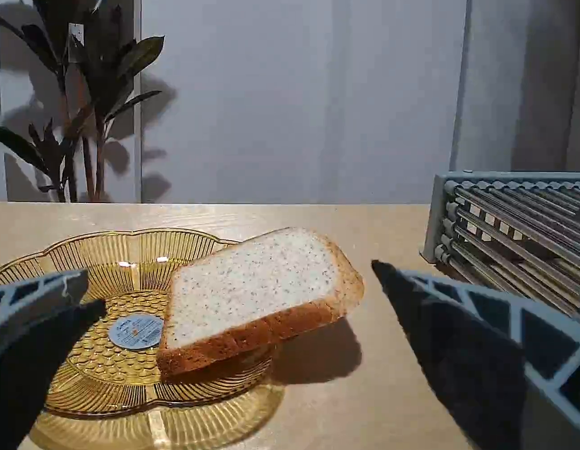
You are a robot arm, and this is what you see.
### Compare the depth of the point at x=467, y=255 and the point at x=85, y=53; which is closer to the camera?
The point at x=467, y=255

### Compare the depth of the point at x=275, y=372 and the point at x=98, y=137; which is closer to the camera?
The point at x=275, y=372

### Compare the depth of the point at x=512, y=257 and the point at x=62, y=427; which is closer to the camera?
The point at x=62, y=427

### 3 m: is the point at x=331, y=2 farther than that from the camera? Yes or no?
No

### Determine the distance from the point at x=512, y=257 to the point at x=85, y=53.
1.364 m

